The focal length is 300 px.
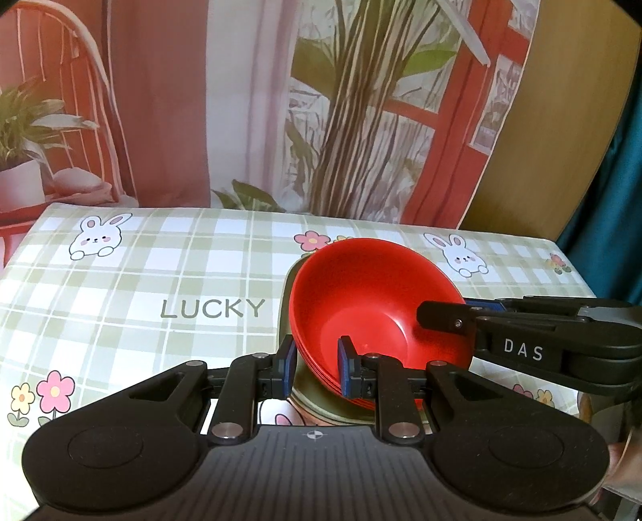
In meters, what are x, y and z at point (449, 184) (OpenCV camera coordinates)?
(0.189, -0.126, 0.393)

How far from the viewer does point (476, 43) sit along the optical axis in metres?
0.228

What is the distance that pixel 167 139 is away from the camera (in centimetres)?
29.7

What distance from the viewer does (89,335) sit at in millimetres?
189

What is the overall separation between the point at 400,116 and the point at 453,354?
27.3cm

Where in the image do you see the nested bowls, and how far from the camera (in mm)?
[361, 305], 215 mm

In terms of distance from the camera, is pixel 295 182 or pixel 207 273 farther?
pixel 295 182

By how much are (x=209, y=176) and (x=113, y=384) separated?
0.279m

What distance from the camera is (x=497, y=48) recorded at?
0.228m

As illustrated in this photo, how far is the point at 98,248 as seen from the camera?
260 mm

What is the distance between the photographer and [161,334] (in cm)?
21.0

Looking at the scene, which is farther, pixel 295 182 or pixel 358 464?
pixel 295 182

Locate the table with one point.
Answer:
(161, 281)

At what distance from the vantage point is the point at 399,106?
0.985 feet

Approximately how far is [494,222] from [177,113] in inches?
20.27

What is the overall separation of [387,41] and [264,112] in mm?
159

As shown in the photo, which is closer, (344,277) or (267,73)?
(344,277)

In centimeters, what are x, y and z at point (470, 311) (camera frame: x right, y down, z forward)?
(8.8, 2.3, 15.7)

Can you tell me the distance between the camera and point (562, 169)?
1.226 feet
